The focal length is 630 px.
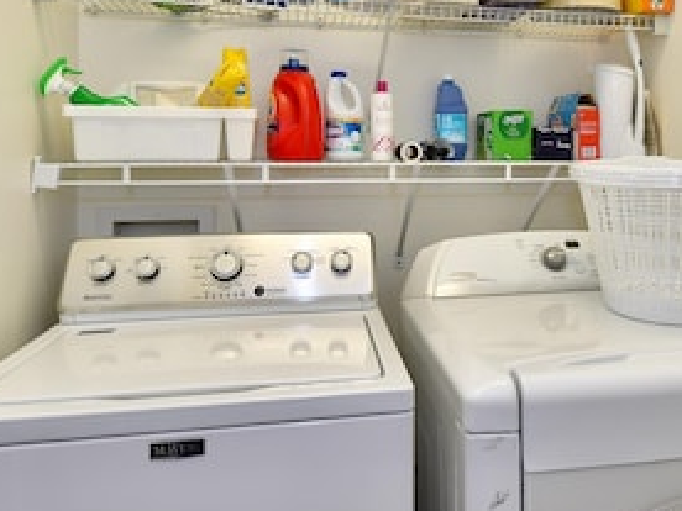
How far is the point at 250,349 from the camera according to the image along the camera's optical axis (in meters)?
1.31

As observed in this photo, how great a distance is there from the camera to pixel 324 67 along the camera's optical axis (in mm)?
1886

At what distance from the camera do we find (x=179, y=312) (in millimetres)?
1559

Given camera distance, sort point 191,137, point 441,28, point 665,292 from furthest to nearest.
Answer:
1. point 441,28
2. point 191,137
3. point 665,292

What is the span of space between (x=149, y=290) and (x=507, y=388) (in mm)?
904

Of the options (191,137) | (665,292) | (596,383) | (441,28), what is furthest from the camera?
(441,28)

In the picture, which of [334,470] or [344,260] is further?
[344,260]

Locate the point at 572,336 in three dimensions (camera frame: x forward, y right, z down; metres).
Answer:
(1.19, 0.46, 0.16)

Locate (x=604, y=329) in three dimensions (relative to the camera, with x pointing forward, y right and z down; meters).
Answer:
(1.23, 0.54, 0.15)

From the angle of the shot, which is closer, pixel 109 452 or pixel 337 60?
pixel 109 452

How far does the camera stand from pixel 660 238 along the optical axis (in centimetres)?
120

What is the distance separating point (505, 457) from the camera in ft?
3.28

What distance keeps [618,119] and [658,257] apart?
65 centimetres

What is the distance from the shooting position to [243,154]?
158 cm

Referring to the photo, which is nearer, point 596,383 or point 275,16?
point 596,383

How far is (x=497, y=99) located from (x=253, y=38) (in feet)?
2.54

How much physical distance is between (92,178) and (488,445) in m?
1.26

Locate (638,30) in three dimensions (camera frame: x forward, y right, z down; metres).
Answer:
(1.71, 0.91, -0.68)

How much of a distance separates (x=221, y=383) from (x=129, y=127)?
2.35 ft

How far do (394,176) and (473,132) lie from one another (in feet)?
1.11

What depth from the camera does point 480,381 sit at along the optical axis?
3.35ft

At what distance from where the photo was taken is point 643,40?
1785 mm

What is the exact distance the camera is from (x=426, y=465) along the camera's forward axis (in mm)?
1337
